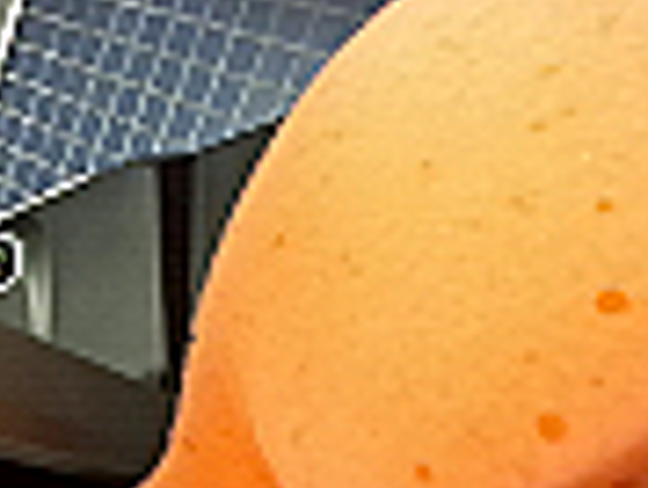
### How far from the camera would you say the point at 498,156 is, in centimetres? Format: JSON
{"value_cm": 7.9}

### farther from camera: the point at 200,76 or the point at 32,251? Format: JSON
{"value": "point at 200,76"}

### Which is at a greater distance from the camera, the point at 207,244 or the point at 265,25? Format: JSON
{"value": "point at 265,25"}

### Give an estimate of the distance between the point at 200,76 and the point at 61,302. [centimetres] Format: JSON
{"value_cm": 41.5}

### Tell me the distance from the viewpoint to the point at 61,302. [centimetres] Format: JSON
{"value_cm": 53.2}

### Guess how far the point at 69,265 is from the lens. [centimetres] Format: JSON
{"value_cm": 53.6}

